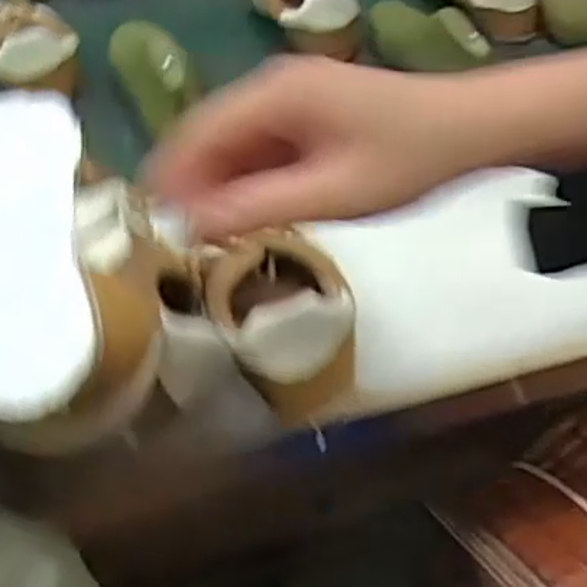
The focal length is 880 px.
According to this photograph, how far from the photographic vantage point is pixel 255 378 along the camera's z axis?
20.08 inches

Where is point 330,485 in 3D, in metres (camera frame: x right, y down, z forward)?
(0.044, 0.226, 1.064)

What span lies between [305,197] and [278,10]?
2.446 feet

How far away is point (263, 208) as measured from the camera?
1.010 feet

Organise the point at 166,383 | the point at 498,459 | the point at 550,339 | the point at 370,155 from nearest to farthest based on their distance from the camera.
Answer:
the point at 370,155
the point at 166,383
the point at 550,339
the point at 498,459

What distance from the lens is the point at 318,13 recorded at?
935 millimetres

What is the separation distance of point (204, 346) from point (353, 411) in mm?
112

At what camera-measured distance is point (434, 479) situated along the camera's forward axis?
1.05 meters

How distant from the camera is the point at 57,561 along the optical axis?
0.44m

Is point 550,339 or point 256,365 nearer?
point 256,365

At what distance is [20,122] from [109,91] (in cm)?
44.8

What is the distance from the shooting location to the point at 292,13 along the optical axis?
959mm

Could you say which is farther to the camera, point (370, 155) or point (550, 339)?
point (550, 339)

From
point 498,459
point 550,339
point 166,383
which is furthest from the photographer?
point 498,459

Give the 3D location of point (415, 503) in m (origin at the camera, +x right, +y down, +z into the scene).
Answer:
(0.146, 0.250, 1.069)

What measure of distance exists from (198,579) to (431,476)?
303 mm

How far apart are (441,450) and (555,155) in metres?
0.75

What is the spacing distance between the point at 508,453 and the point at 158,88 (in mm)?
585

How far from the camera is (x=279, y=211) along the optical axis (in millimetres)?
309

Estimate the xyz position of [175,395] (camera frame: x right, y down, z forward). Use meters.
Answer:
(-0.064, 0.055, 0.488)

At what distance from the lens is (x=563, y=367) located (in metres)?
0.59

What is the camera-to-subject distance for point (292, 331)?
0.50 metres
